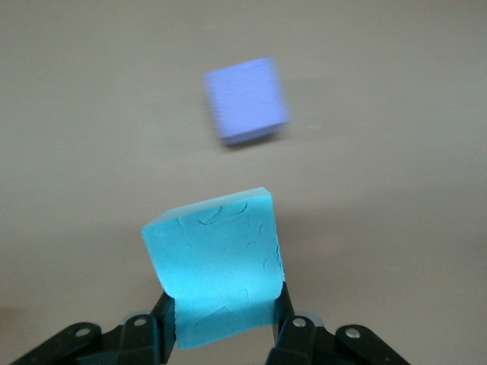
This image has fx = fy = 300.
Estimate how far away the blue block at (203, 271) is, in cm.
13.3
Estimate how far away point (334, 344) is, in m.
0.108
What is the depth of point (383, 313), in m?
0.325
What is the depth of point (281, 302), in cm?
13.4
